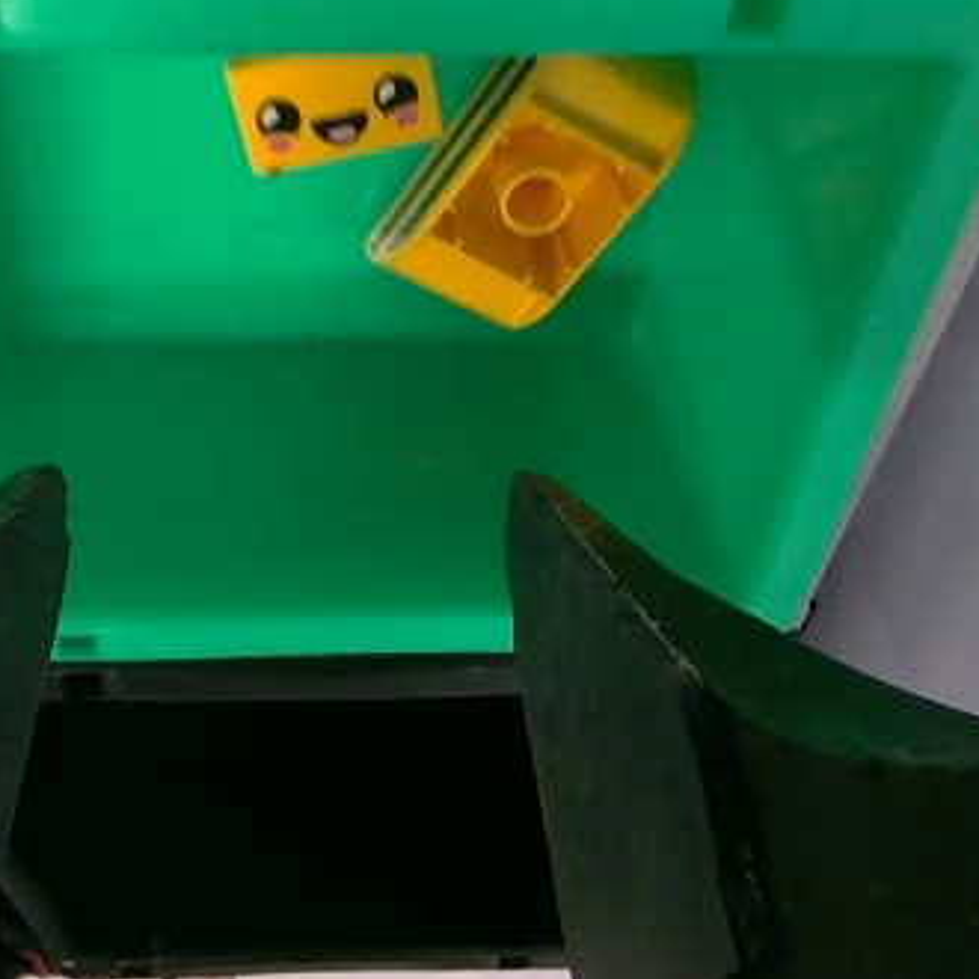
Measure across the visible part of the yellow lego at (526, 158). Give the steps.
Physical span ~ 3.5 cm
Opposite edges: (463, 112), (619, 226)
Apparent span = sqrt((619 - 463)**2 + (226 - 112)**2) = 193 px
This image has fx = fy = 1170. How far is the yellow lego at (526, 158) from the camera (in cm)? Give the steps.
Depth = focal length * physical span / apparent span = 1170 * 3.5 / 193 = 21.2 cm
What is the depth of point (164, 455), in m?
0.226
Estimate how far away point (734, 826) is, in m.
0.064
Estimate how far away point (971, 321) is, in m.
0.289
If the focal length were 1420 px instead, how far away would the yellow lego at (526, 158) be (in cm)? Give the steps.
Depth = focal length * physical span / apparent span = 1420 * 3.5 / 193 = 25.8 cm
